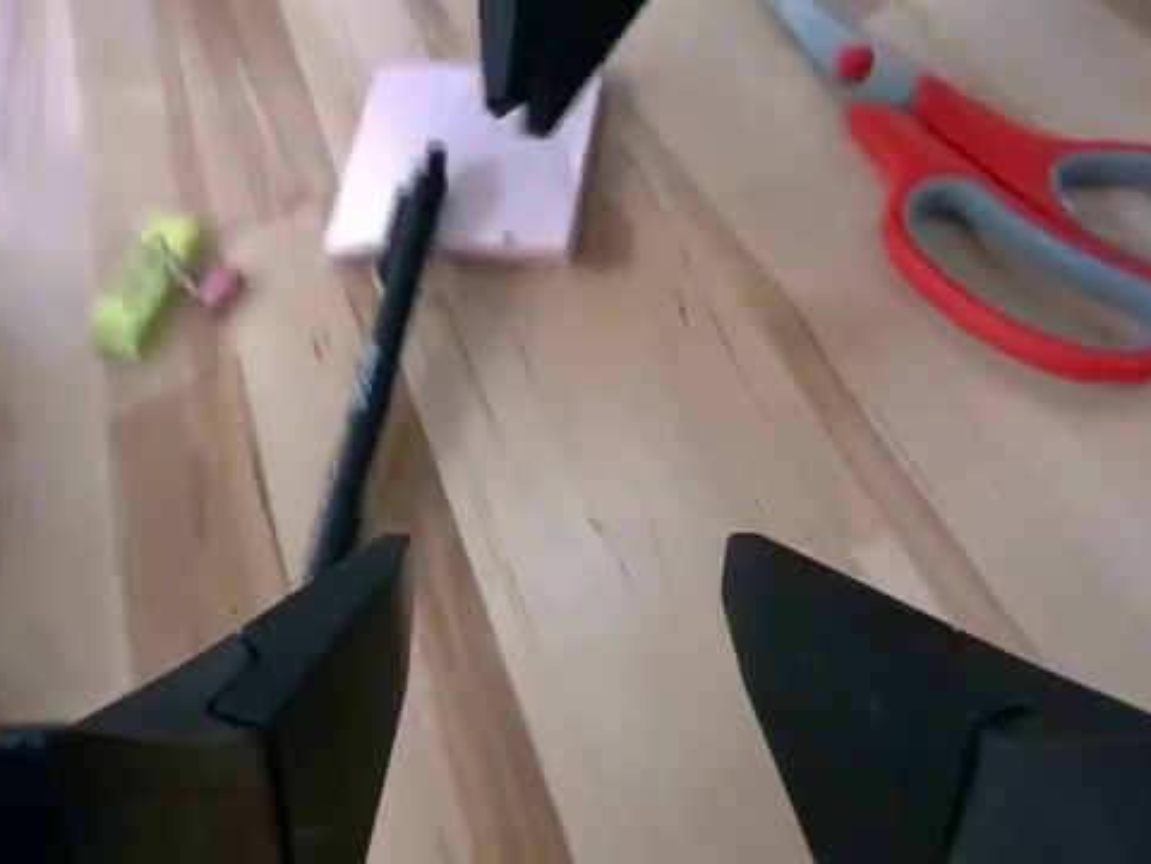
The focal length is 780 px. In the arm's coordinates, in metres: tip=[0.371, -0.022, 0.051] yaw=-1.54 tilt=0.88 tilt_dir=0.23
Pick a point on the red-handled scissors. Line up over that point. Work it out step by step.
Red-handled scissors: at (981, 171)
Going straight down, the gripper lands at: (631, 674)
Error right in the image: about 0.097 m
Error up in the image: about 0.115 m
Image right, in the arm's axes = (cos(yaw), sin(yaw)) = (cos(-1.54), sin(-1.54)) = (0.031, -1.000)
Image up, in the arm's axes = (-sin(yaw), cos(yaw)) = (1.000, 0.031)
Move = error right * image right + error up * image up = 0.097 * (0.031, -1.000) + 0.115 * (1.000, 0.031) = (0.118, -0.093) m
Goal = tip + move = (0.371, -0.022) + (0.118, -0.093) = (0.489, -0.115) m
Distance to move = sqrt(0.118^2 + (-0.093)^2) = 0.150 m
Already lined up (within 0.02 m)? 0.150 >= 0.02, so no
